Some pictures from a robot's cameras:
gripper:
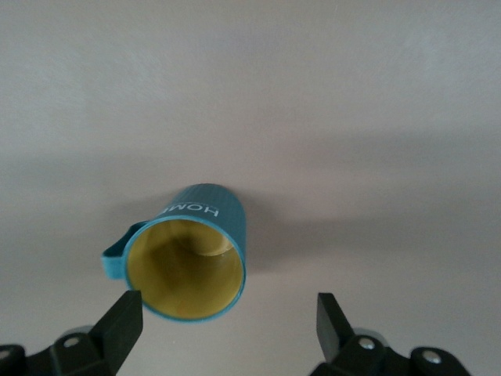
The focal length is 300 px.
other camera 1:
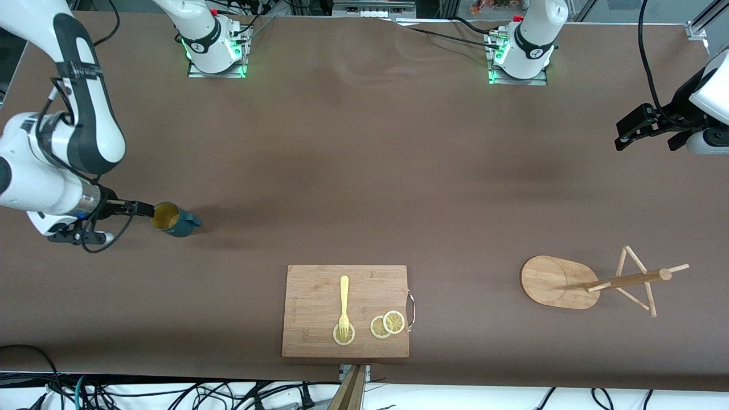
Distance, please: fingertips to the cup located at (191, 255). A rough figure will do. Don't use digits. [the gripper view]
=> Fourteen centimetres.
